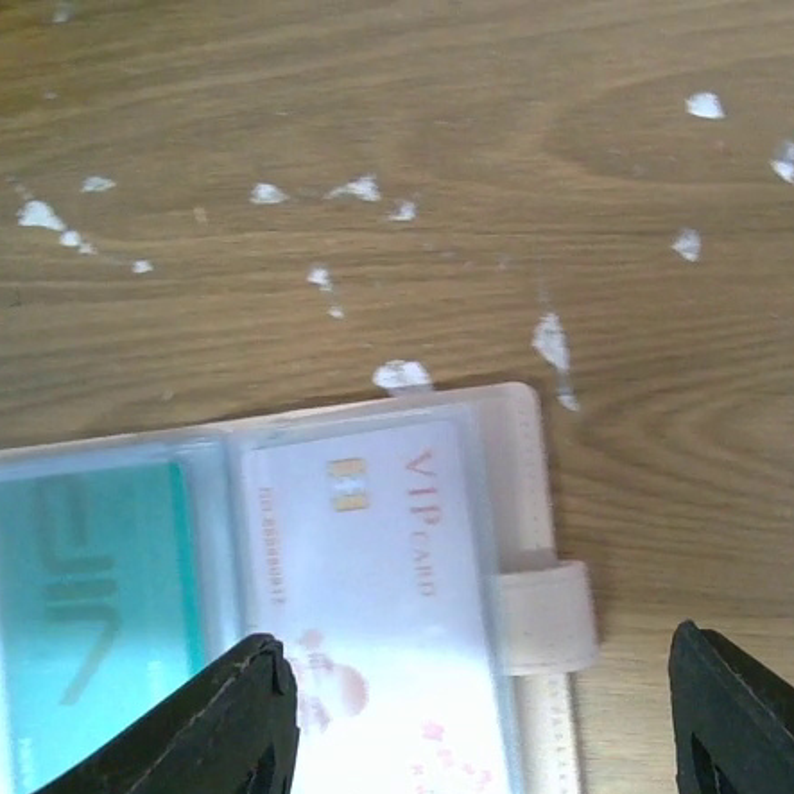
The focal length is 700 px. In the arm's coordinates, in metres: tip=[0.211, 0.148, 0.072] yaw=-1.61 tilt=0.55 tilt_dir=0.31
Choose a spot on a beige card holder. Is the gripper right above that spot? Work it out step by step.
Beige card holder: pixel (545, 626)
Spot straight below the gripper: (533, 605)
Error right in the image ~ 0.003 m
Error up in the image ~ -0.004 m
Image right, in the arm's axes = (cos(yaw), sin(yaw)) = (cos(-1.61), sin(-1.61)) = (-0.039, -0.999)
Image up, in the arm's axes = (-sin(yaw), cos(yaw)) = (0.999, -0.039)
Move = error right * image right + error up * image up = 0.003 * (-0.039, -0.999) + (-0.004) * (0.999, -0.039) = (-0.004, -0.003) m
Target = tip + move = (0.211, 0.148) + (-0.004, -0.003) = (0.207, 0.145) m
Length of the move = sqrt((-0.004)**2 + (-0.003)**2) = 0.005 m
Lined up (within 0.02 m)? 0.005 < 0.02, so yes
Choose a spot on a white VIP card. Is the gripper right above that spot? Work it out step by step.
White VIP card: pixel (366, 569)
Spot straight below the gripper: (533, 605)
Error right in the image ~ -0.036 m
Error up in the image ~ 0.008 m
Image right, in the arm's axes = (cos(yaw), sin(yaw)) = (cos(-1.61), sin(-1.61)) = (-0.039, -0.999)
Image up, in the arm's axes = (-sin(yaw), cos(yaw)) = (0.999, -0.039)
Move = error right * image right + error up * image up = -0.036 * (-0.039, -0.999) + 0.008 * (0.999, -0.039) = (0.009, 0.036) m
Target = tip + move = (0.211, 0.148) + (0.009, 0.036) = (0.220, 0.184) m
Length of the move = sqrt(0.009**2 + 0.036**2) = 0.037 m
Lined up (within 0.02 m)? 0.037 >= 0.02, so no
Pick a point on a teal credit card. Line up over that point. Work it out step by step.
Teal credit card: pixel (92, 545)
Spot straight below the gripper: (533, 605)
Error right in the image ~ -0.107 m
Error up in the image ~ 0.011 m
Image right, in the arm's axes = (cos(yaw), sin(yaw)) = (cos(-1.61), sin(-1.61)) = (-0.039, -0.999)
Image up, in the arm's axes = (-sin(yaw), cos(yaw)) = (0.999, -0.039)
Move = error right * image right + error up * image up = -0.107 * (-0.039, -0.999) + 0.011 * (0.999, -0.039) = (0.015, 0.106) m
Target = tip + move = (0.211, 0.148) + (0.015, 0.106) = (0.226, 0.254) m
Length of the move = sqrt(0.015**2 + 0.106**2) = 0.107 m
Already lined up (within 0.02 m)? 0.107 >= 0.02, so no
